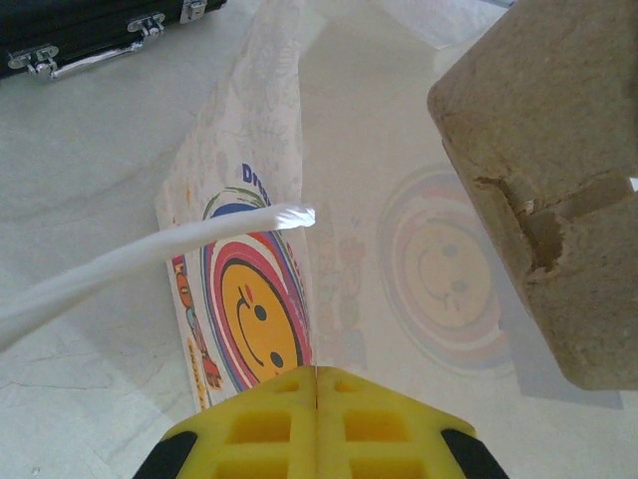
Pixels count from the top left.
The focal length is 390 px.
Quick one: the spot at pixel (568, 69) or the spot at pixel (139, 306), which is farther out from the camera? The spot at pixel (139, 306).
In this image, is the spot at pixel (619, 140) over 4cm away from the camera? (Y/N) Y.
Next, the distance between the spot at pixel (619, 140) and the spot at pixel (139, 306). 32.4cm.
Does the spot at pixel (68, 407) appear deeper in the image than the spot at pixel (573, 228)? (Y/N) Y.
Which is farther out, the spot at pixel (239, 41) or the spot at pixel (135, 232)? The spot at pixel (239, 41).
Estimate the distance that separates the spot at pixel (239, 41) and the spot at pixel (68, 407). 37.1cm.
